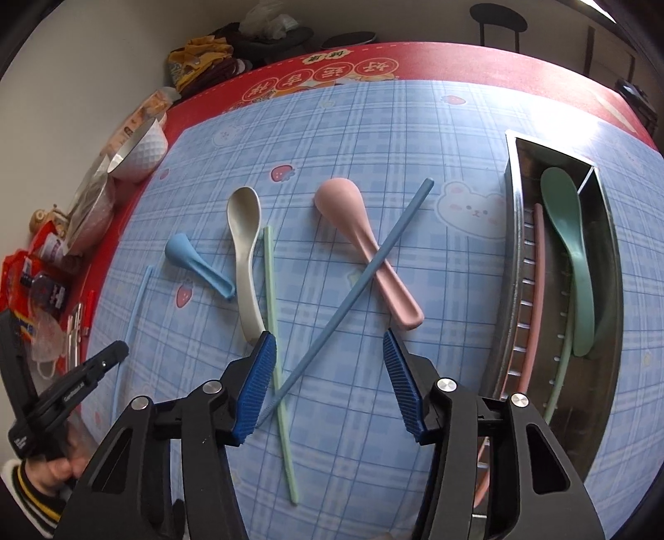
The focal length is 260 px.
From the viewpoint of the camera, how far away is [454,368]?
5.45 inches

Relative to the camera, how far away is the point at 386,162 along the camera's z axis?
0.700 ft

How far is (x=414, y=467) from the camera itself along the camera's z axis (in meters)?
0.121

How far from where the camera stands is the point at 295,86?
33.5 cm

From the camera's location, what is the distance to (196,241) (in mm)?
252

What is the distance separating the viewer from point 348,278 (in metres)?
0.183

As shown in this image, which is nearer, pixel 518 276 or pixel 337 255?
pixel 518 276

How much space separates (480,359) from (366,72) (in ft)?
1.311

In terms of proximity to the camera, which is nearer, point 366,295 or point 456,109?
point 366,295

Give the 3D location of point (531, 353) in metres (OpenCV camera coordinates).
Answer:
(0.130, 0.050, 0.120)

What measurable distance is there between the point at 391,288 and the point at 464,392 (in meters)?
0.100

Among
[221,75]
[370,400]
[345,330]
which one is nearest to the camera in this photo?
[370,400]

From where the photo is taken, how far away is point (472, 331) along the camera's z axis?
14.3 centimetres

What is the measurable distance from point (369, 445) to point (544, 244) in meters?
0.191

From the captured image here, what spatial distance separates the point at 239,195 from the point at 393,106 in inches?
7.94

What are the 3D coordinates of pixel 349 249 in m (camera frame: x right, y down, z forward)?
(0.016, -0.020, 0.191)

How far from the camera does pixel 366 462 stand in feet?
0.430

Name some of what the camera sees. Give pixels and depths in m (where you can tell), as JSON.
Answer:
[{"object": "metal utensil tray", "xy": [513, 231], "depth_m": 0.118}, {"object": "darker blue chopstick", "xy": [352, 291], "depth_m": 0.166}, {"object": "pink chopstick", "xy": [539, 272], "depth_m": 0.134}, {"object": "green spoon", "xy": [573, 249]}, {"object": "green chopstick", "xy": [560, 374]}, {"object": "cream spoon", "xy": [245, 240], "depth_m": 0.210}]
